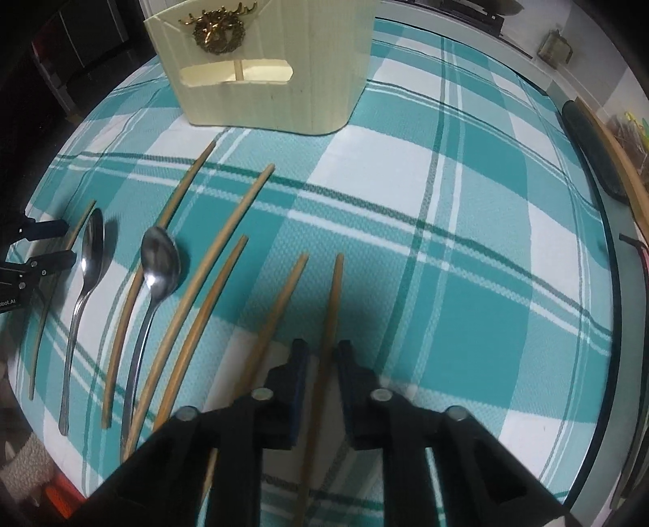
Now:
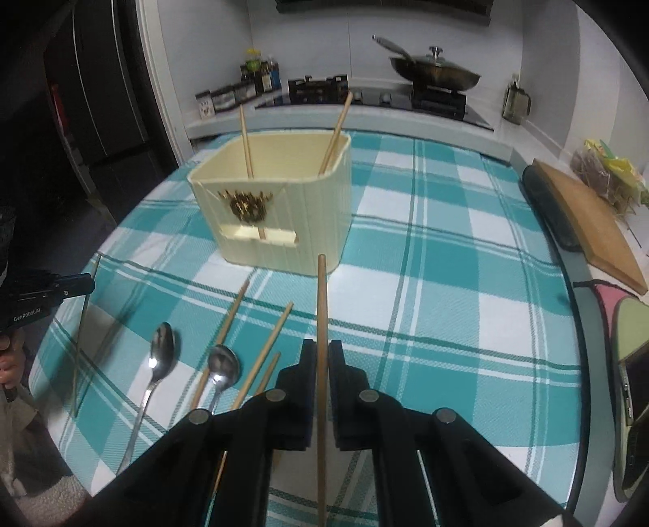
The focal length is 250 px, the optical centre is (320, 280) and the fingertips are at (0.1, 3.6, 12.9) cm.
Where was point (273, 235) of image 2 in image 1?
[256, 72]
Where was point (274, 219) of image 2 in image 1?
[256, 41]
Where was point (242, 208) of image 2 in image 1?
[210, 30]
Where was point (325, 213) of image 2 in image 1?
[337, 32]
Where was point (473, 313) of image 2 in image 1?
[524, 225]
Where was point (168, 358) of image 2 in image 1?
[96, 254]
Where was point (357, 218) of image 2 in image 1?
[374, 83]
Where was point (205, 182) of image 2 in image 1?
[162, 13]
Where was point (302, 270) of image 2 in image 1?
[294, 126]
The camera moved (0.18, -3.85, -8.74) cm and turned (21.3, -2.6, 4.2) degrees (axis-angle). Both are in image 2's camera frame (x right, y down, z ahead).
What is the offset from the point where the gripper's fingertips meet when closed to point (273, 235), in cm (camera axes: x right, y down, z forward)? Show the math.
Same point in image 1: (256, 72)
Lens distortion: too large to triangulate
Depth by eye ≈ 25.8 cm
Right of the camera ≈ -4.9 cm
Down from the camera ≈ -4.8 cm
From the fingertips = (right, down, depth) − fingertips = (-4.9, -4.8, 25.8) − (0.1, 3.6, 12.9) = (-5.0, -8.4, 12.9) cm
Is that point where the fingertips would close? no
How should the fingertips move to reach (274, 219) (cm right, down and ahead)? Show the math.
Same point in image 1: (256, 41)
Lens distortion: too large to triangulate
Depth by eye ≈ 22.8 cm
Right of the camera ≈ -4.4 cm
Down from the camera ≈ -5.8 cm
From the fingertips = (right, down, depth) − fingertips = (-4.4, -5.8, 22.8) − (0.1, 3.6, 12.9) = (-4.5, -9.4, 9.9) cm
Is that point where the fingertips would close? no
